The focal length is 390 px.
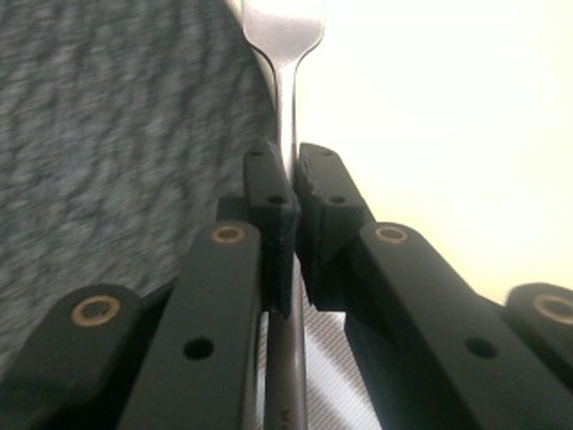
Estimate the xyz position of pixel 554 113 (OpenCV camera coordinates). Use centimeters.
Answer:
(12.0, -4.5, 18.1)

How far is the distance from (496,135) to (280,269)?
0.133 metres

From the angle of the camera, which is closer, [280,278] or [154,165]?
[280,278]

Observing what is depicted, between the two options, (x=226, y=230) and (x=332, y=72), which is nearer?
(x=226, y=230)

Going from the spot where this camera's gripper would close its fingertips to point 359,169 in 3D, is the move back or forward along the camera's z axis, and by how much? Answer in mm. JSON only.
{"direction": "forward", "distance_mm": 49}

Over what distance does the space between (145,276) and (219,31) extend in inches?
3.27

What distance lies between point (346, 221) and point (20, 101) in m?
0.108

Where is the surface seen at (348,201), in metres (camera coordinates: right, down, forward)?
(0.013, -0.003, 0.085)

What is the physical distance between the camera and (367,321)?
0.077 m

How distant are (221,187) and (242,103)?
29mm

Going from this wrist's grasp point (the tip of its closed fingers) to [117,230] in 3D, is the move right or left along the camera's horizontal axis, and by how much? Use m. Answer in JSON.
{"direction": "left", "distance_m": 0.051}

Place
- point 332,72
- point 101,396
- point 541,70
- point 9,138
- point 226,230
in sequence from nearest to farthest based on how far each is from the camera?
1. point 101,396
2. point 226,230
3. point 9,138
4. point 332,72
5. point 541,70

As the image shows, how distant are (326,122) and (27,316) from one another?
12.3 cm

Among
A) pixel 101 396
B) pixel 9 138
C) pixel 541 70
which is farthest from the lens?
pixel 541 70

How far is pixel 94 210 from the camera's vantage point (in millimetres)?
118

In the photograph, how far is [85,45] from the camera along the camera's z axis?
0.121 metres

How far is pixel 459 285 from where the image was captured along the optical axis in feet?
0.219

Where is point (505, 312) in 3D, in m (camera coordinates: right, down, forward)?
(0.036, 0.016, 0.066)

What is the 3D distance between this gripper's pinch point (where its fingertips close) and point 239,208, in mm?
18

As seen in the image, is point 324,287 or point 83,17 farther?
point 83,17

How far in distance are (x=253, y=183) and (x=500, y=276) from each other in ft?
0.423

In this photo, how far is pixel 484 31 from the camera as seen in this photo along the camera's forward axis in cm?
17.6

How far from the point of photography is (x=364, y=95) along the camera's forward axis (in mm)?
160

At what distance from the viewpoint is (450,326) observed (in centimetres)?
5.8

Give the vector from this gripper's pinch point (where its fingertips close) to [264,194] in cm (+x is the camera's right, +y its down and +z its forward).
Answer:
(-0.3, 0.0, -2.1)

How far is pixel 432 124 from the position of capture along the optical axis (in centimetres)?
16.6

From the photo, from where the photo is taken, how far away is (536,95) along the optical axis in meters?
0.179
